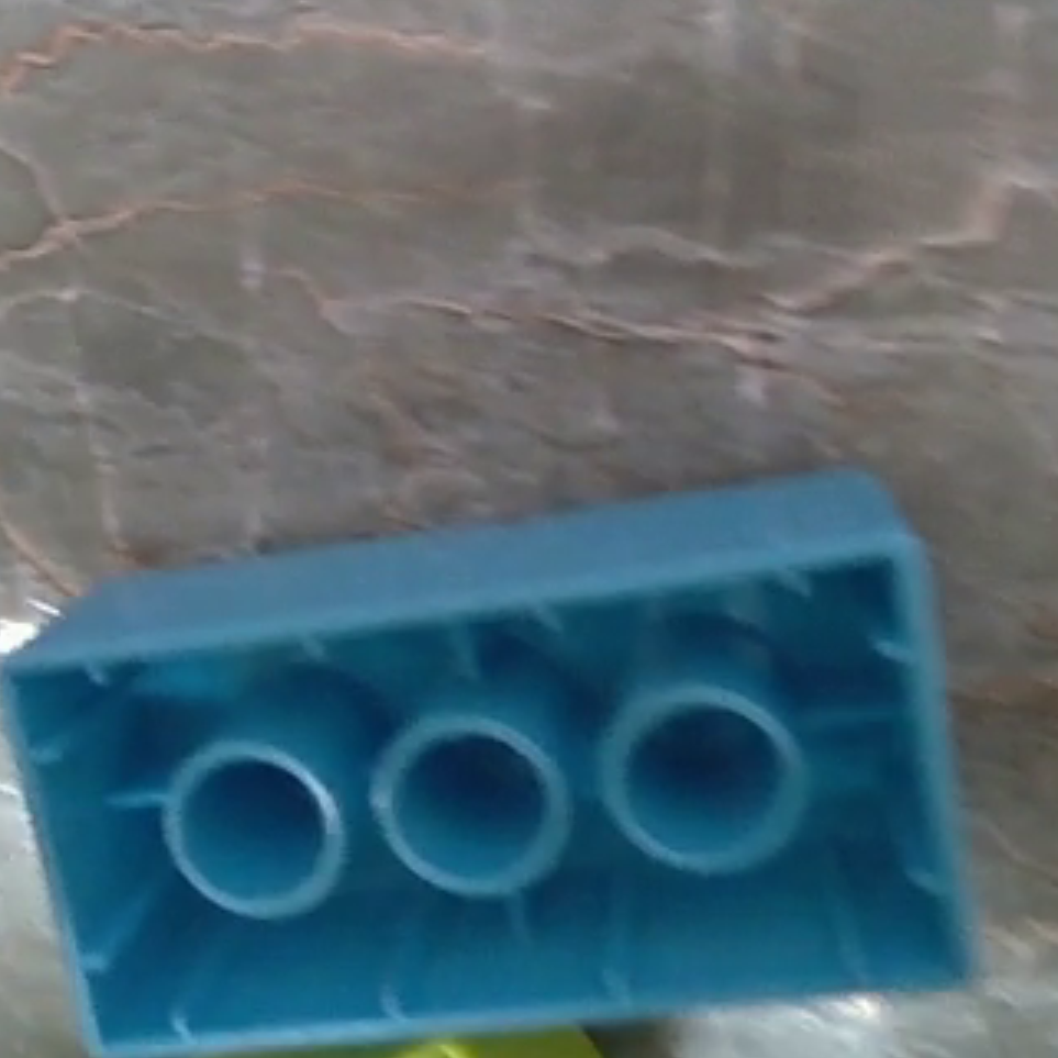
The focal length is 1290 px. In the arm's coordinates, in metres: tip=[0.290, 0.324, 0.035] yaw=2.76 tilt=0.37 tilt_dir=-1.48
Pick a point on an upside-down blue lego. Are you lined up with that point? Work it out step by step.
Upside-down blue lego: pixel (489, 799)
Spot straight below the gripper: (489, 859)
Error right in the image ≈ -0.001 m
Error up in the image ≈ 0.004 m
Image right, in the arm's axes = (cos(yaw), sin(yaw)) = (cos(2.76), sin(2.76)) = (-0.928, 0.372)
Image up, in the arm's axes = (-sin(yaw), cos(yaw)) = (-0.372, -0.928)
Move = error right × image right + error up × image up = -0.001 × (-0.928, 0.372) + 0.004 × (-0.372, -0.928) = (-0.001, -0.004) m
New position = tip + move = (0.290, 0.324) + (-0.001, -0.004) = (0.289, 0.320) m
Distance to move = √((-0.001)² + (-0.004)²) = 0.004 m
Lined up (within 0.02 m)? 0.004 < 0.02, so yes
